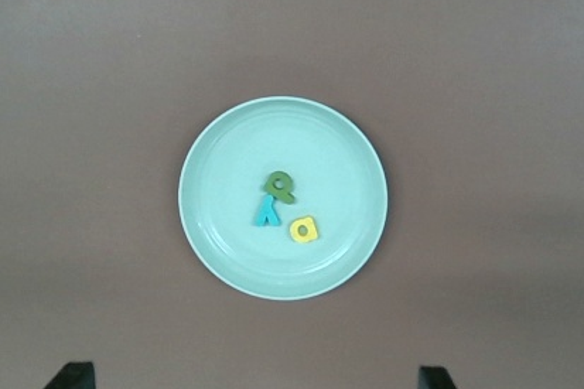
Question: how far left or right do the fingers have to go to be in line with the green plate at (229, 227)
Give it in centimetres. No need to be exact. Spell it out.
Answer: left: five centimetres

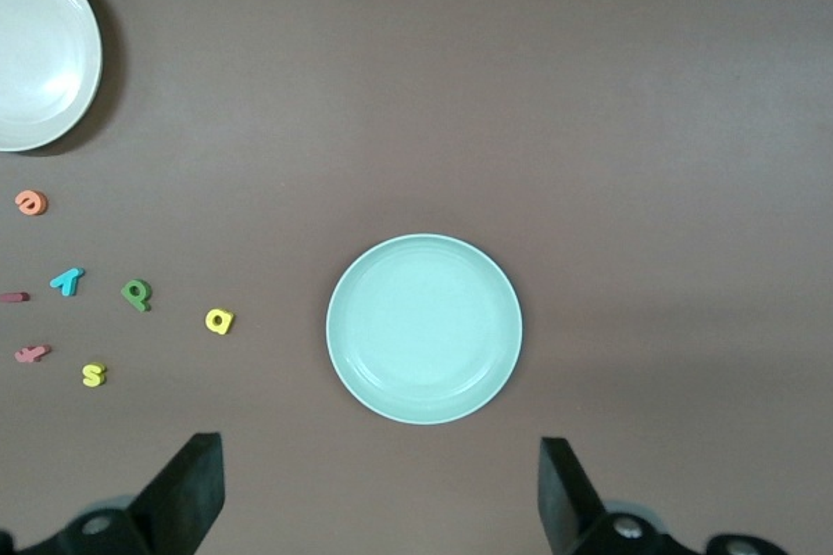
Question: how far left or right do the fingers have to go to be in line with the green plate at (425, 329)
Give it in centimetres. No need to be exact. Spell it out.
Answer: right: two centimetres

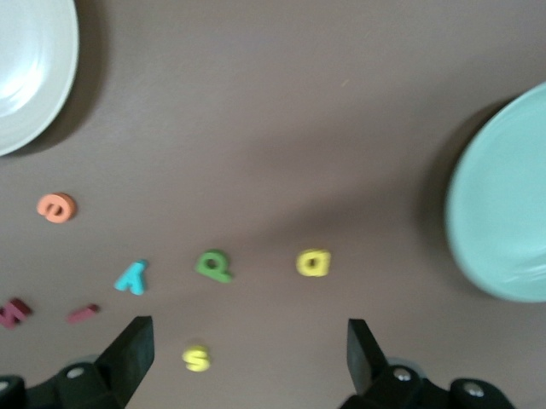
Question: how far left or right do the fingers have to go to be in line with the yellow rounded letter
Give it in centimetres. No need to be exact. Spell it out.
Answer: right: five centimetres

